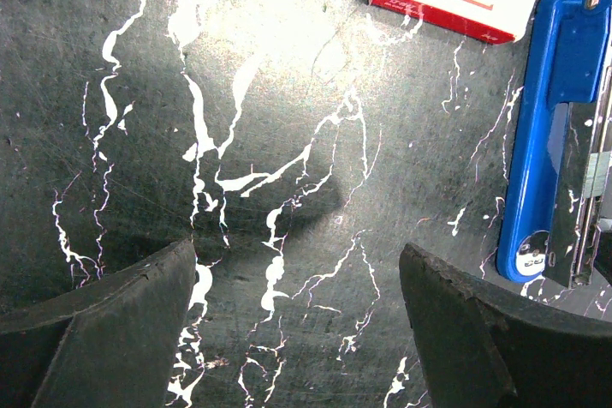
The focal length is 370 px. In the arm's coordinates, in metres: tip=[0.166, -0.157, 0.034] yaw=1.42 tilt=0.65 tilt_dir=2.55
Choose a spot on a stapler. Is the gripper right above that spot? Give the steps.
Stapler: pixel (584, 28)
Spot straight below the gripper: (281, 231)
Error right in the image ~ 0.130 m
Error up in the image ~ 0.088 m
Image right, in the arm's axes = (cos(yaw), sin(yaw)) = (cos(1.42), sin(1.42)) = (0.150, 0.989)
Image up, in the arm's axes = (-sin(yaw), cos(yaw)) = (-0.989, 0.150)
Move = error right * image right + error up * image up = 0.130 * (0.150, 0.989) + 0.088 * (-0.989, 0.150) = (-0.068, 0.142) m
Goal = tip + move = (0.166, -0.157) + (-0.068, 0.142) = (0.098, -0.015) m
Length of the move = sqrt((-0.068)**2 + 0.142**2) = 0.157 m
Lined up (within 0.02 m)? 0.157 >= 0.02, so no
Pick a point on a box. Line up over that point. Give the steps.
Box: pixel (490, 18)
Spot straight below the gripper: (281, 231)
Error right in the image ~ 0.084 m
Error up in the image ~ 0.090 m
Image right, in the arm's axes = (cos(yaw), sin(yaw)) = (cos(1.42), sin(1.42)) = (0.150, 0.989)
Image up, in the arm's axes = (-sin(yaw), cos(yaw)) = (-0.989, 0.150)
Move = error right * image right + error up * image up = 0.084 * (0.150, 0.989) + 0.090 * (-0.989, 0.150) = (-0.076, 0.097) m
Goal = tip + move = (0.166, -0.157) + (-0.076, 0.097) = (0.090, -0.060) m
Length of the move = sqrt((-0.076)**2 + 0.097**2) = 0.123 m
Lined up to begin with (within 0.02 m)? 0.123 >= 0.02, so no
